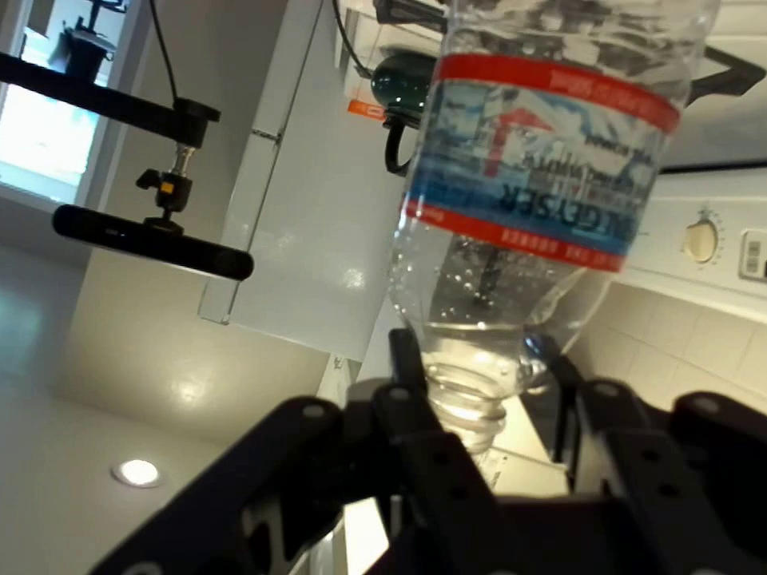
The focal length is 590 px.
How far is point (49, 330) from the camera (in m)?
3.095
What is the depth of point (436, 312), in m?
0.142
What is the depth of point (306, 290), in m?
1.747
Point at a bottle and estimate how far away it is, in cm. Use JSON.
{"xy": [560, 85], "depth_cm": 12.1}
